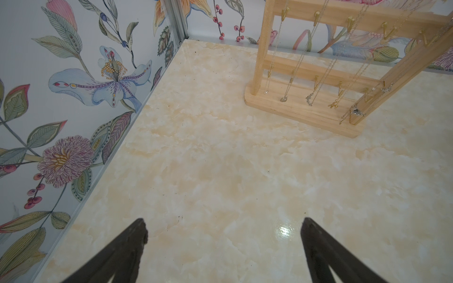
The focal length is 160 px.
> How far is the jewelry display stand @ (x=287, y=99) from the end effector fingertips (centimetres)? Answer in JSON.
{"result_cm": 33.0}
